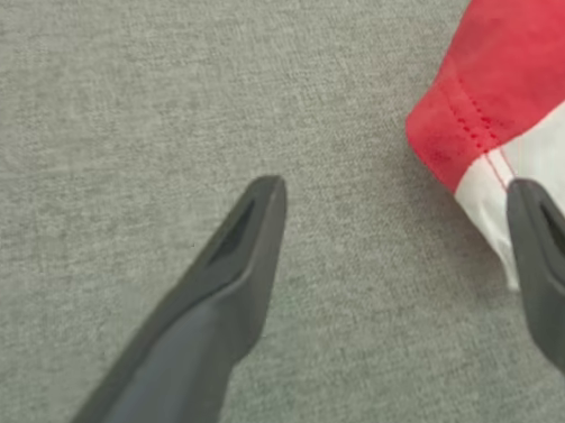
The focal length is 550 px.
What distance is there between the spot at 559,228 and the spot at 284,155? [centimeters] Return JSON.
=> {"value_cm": 7.8}
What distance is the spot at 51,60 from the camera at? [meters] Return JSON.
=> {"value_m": 0.158}
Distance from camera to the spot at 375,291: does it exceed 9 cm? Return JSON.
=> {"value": true}
